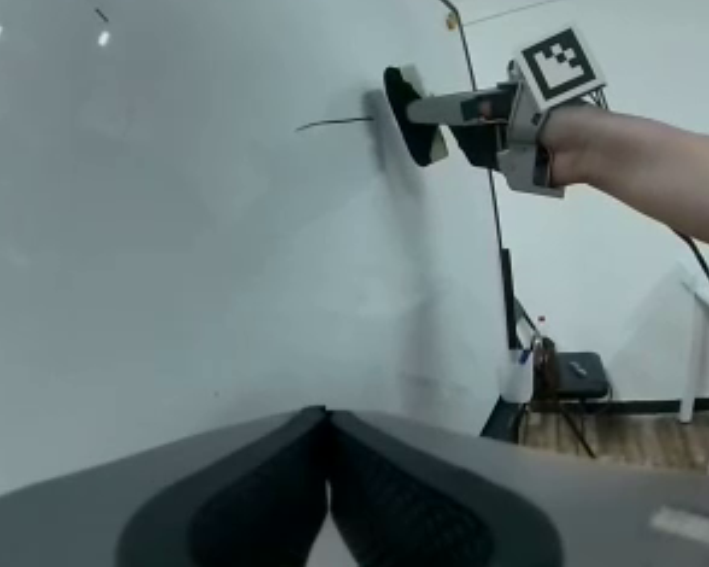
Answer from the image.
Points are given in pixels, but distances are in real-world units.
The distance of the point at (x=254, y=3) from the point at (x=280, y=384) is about 32.2 cm.
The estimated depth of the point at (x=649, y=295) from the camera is 157.0 cm.
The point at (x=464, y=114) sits 32.5 cm from the camera.
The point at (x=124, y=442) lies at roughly 18.1 cm from the camera.
